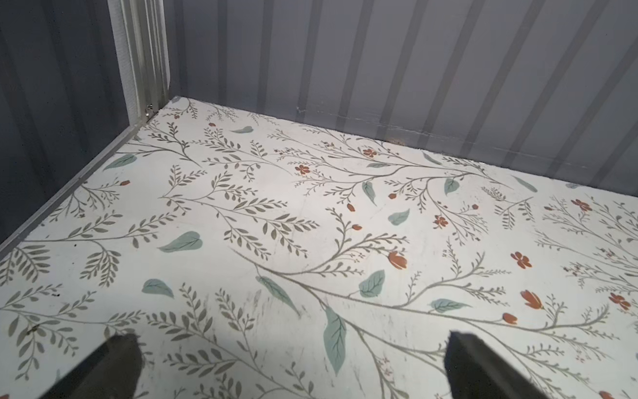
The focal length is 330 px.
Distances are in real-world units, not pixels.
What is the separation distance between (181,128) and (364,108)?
231 mm

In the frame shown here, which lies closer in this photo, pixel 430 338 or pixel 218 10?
pixel 430 338

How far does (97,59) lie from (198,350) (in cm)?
31.7

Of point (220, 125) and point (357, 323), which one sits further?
point (220, 125)

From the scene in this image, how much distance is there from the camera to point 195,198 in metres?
0.284

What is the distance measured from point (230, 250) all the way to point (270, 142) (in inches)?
5.95

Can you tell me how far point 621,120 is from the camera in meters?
0.407

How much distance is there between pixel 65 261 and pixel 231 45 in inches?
11.47

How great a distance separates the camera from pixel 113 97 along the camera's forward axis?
369mm

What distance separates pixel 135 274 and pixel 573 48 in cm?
47.0

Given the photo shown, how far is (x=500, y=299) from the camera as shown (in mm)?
275

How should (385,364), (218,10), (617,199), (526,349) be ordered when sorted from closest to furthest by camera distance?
1. (385,364)
2. (526,349)
3. (218,10)
4. (617,199)

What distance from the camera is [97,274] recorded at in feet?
0.711

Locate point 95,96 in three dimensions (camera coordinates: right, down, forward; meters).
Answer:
(-0.254, -0.110, 0.339)

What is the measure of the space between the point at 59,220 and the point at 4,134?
3.58 inches

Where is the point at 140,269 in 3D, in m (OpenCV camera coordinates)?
(-0.128, 0.046, 0.227)

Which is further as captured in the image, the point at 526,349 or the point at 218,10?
the point at 218,10

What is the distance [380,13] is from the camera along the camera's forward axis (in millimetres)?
357

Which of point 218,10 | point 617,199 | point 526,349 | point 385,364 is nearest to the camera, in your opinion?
point 385,364

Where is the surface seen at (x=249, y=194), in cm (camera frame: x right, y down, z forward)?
(-6.6, -0.5, 30.2)

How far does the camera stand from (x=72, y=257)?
8.68 inches

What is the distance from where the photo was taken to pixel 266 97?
0.431 m

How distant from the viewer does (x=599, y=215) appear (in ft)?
1.258
